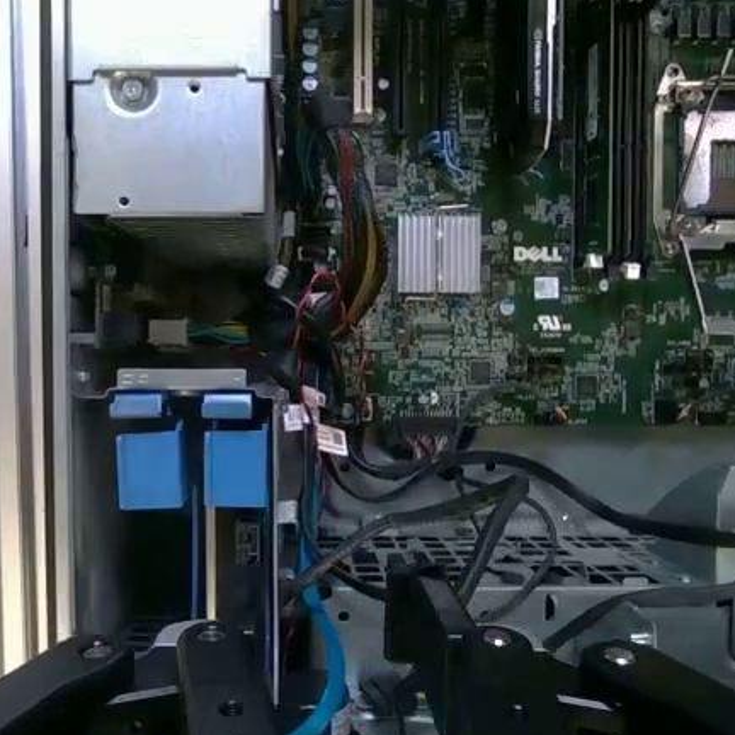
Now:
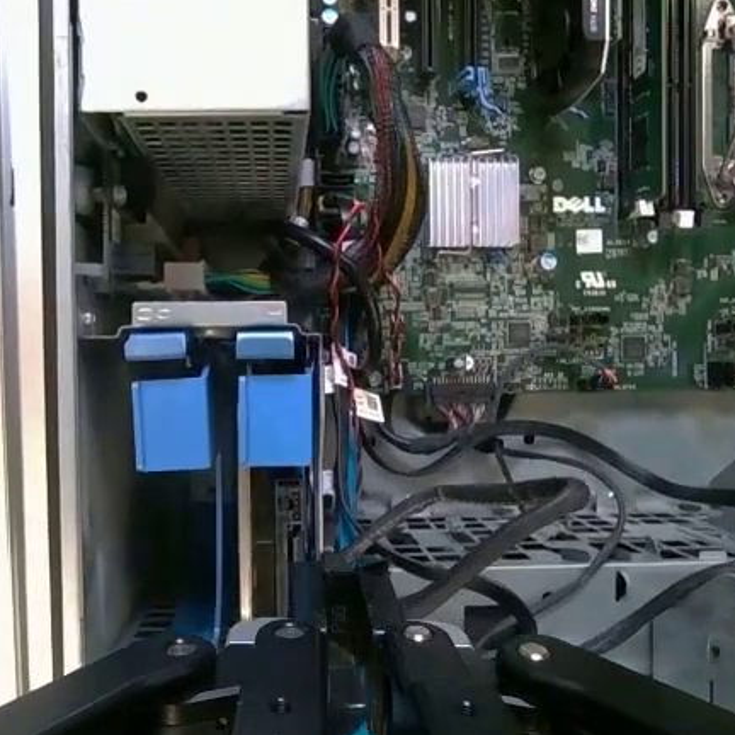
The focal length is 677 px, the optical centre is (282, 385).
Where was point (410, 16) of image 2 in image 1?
[383, 83]
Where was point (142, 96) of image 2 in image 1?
[124, 200]
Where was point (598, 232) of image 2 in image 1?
[554, 279]
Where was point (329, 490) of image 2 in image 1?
[292, 520]
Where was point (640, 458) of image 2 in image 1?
[590, 487]
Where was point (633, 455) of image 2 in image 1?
[584, 483]
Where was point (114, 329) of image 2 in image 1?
[104, 388]
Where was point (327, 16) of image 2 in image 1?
[307, 83]
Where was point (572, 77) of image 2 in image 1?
[521, 149]
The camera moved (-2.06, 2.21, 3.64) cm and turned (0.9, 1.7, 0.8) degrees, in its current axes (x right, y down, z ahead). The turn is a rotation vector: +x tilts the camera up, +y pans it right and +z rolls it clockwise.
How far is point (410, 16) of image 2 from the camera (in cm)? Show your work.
Same point in image 1: (383, 83)
Lens distortion: small
Corrected for the turn = (383, 83) rotated by (-0.9, -1.7, -0.8) degrees = (358, 96)
Disparity in y = 96 - 16 = 80 px
Pixels from centre = 96 - 385 = -289 px
Depth = (focal length × move down - pixels from centre × move ahead) / disparity = (677 × 2.21 - (-289) × 3.64) / 80 = (1496.17 - (-1051.96)) / 80 = 2548.13 / 80 = 31.9 cm
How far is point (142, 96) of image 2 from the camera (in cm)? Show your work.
Same point in image 1: (124, 200)
Lens distortion: small
Corrected for the turn = (124, 200) rotated by (-0.9, -1.7, -0.8) degrees = (101, 212)
Disparity in y = 212 - 96 = 116 px
Pixels from centre = 212 - 385 = -173 px
Depth = (focal length × move down - pixels from centre × move ahead) / disparity = (677 × 2.21 - (-173) × 3.64) / 116 = (1496.17 - (-629.72)) / 116 = 2125.89 / 116 = 18.3 cm
